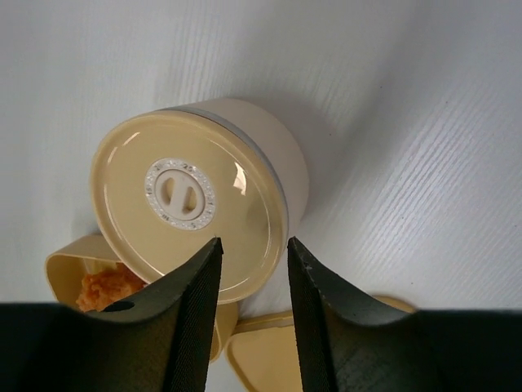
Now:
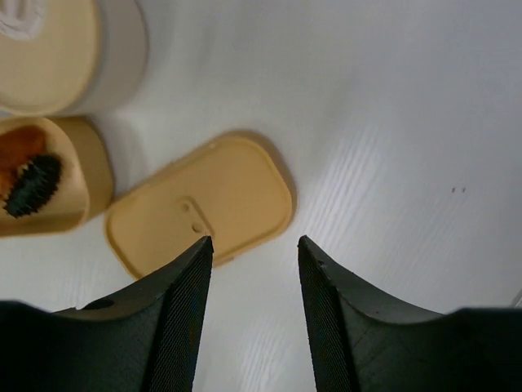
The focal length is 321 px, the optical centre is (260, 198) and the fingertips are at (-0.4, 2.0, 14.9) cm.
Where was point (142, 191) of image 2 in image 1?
[268, 330]
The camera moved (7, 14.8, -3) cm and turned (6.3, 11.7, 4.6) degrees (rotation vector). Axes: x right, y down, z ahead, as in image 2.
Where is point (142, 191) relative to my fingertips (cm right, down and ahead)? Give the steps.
Match in image 1: (268, 330)
Lens distortion: small
With the camera's turn undone = (268, 330) rotated by (-6.3, -11.7, -4.6) degrees = (213, 377)
Parallax in y = 377 − 191 = 186 px
Pixels from centre = 377 − 198 = 179 px
Depth = (focal length × move down − pixels from centre × move ahead) ÷ parallax = (321 × 14.8 − 179 × (-3)) ÷ 186 = (4750.8 − (-537)) ÷ 186 = 5287.8 ÷ 186 = 28.4 cm
Right of the camera ≈ -10.6 cm
Down from the camera ≈ -0.6 cm
Offset = (right, down, depth) − fingertips = (-10.6, -0.6, 28.4) − (-0.4, 2.0, 14.9) = (-10.2, -2.6, 13.5) cm
Would closing now pinch that exact spot? no
